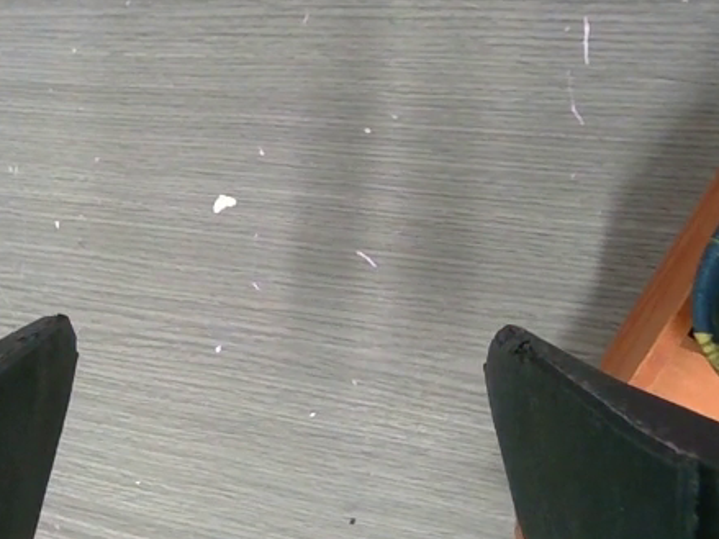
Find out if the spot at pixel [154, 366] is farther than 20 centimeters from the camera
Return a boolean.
true
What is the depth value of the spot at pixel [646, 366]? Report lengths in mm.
226
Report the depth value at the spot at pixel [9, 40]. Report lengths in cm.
30.7
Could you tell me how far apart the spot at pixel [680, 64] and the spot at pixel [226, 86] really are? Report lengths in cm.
17.1
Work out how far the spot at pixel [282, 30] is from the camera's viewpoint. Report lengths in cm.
28.3
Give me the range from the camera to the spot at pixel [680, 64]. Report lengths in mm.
258
